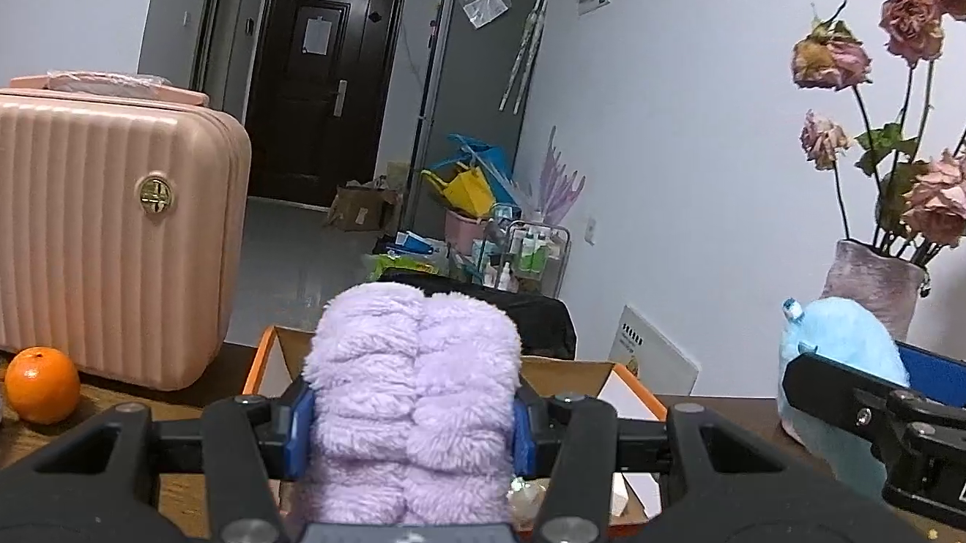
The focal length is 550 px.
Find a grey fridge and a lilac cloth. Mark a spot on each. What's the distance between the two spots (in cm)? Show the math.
Grey fridge: at (469, 69), depth ≈ 285.5 cm
Lilac cloth: at (416, 379), depth ≈ 12.3 cm
Difference in the image plane ≈ 100.5 cm
Depth difference = 285.5 − 12.3 = 273.2 cm
Straight-line distance = √(difference in the image plane² + depth difference²) = √(100.5² + 273.2²) = 291.1 cm
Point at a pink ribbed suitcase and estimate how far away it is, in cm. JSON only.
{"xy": [86, 221], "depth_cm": 36.5}
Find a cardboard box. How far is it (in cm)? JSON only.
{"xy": [587, 376], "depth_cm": 49.1}
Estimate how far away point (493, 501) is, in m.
0.11
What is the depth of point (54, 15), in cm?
215.5
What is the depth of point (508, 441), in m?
0.12
